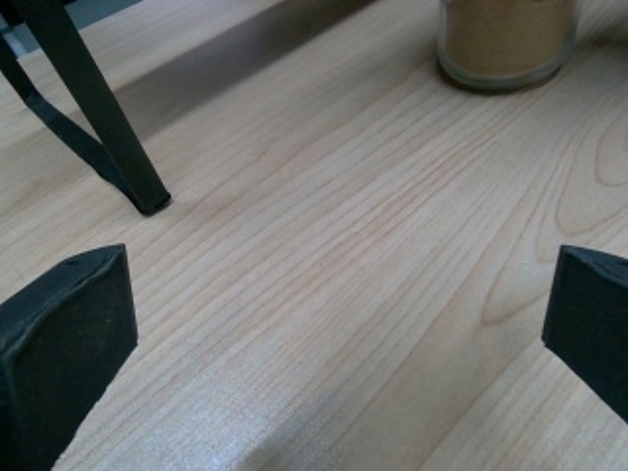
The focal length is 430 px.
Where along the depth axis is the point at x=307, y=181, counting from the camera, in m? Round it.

The point at x=307, y=181 has a depth from the camera of 0.15 meters.

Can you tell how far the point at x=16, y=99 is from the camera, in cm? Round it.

The distance between the lens and the point at x=16, y=99 is 24 centimeters.

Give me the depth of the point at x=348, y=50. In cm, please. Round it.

The distance between the lens and the point at x=348, y=50 is 21 centimeters.

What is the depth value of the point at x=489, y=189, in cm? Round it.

From the viewpoint of this photo, the point at x=489, y=189 is 14 centimeters away.

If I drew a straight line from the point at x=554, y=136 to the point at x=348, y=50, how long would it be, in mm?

Between the point at x=554, y=136 and the point at x=348, y=50, the distance is 104 millimeters.

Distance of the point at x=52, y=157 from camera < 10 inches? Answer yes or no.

Yes

